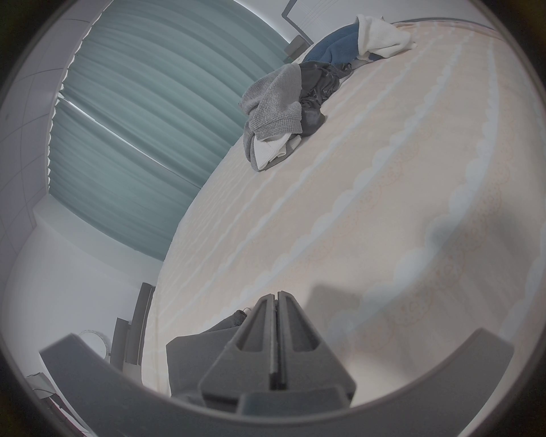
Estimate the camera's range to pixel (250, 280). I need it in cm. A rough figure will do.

17 cm

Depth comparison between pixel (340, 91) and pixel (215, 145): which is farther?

pixel (215, 145)

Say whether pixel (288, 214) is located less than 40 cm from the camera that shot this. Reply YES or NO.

YES

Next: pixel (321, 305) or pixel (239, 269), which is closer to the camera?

pixel (321, 305)

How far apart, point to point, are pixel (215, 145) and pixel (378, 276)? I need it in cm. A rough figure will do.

160 cm

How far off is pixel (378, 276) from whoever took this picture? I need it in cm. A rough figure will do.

8 cm

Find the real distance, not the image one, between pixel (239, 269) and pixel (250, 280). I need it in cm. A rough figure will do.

3 cm

